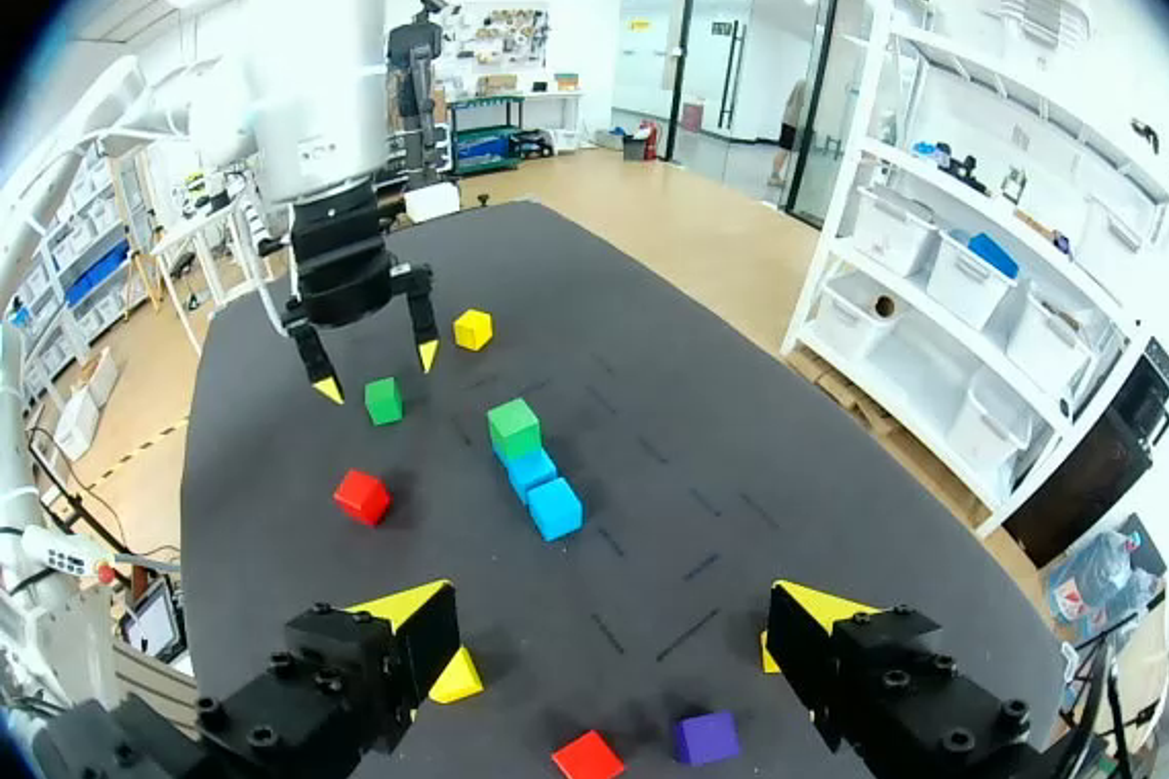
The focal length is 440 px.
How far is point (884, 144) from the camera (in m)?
0.985
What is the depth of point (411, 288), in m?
0.306
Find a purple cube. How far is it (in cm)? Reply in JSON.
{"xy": [704, 739], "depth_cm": 20.2}
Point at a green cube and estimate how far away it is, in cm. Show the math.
Pixel: (513, 425)
Endpoints: (505, 405), (523, 453)
Size in pixels = sqrt((523 - 505)^2 + (453 - 405)^2) = 51 px
Actual size ≈ 3.8 cm
Depth = focal length * actual size / size in pixels = 440 * 3.8 / 51 = 32.8 cm
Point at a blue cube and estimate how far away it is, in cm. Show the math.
Pixel: (554, 503)
Endpoints: (543, 484), (567, 531)
Size in pixels = sqrt((567 - 543)^2 + (531 - 484)^2) = 53 px
Actual size ≈ 3.8 cm
Depth = focal length * actual size / size in pixels = 440 * 3.8 / 53 = 31.5 cm
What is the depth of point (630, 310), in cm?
52.4
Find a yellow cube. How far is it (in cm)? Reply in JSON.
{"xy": [472, 326], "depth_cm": 43.3}
